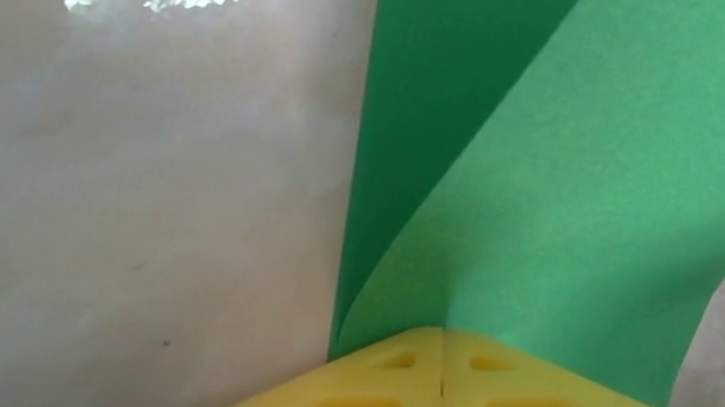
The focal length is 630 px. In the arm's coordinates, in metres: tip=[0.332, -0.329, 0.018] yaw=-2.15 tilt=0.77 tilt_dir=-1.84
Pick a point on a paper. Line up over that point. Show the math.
Paper: pixel (576, 96)
Spot straight below the gripper: (432, 353)
Offset right in the image ~ 0.024 m
Offset up in the image ~ 0.038 m
Image right, in the arm's axes = (cos(yaw), sin(yaw)) = (cos(-2.15), sin(-2.15)) = (-0.547, -0.837)
Image up, in the arm's axes = (-sin(yaw), cos(yaw)) = (0.837, -0.547)
Move = offset right * image right + offset up * image up = 0.024 * (-0.547, -0.837) + 0.038 * (0.837, -0.547) = (0.019, -0.041) m
Target = tip + move = (0.332, -0.329) + (0.019, -0.041) = (0.351, -0.370) m
Distance to move = sqrt(0.019**2 + (-0.041)**2) = 0.045 m
Lined up before moving (within 0.02 m)? 0.045 >= 0.02, so no
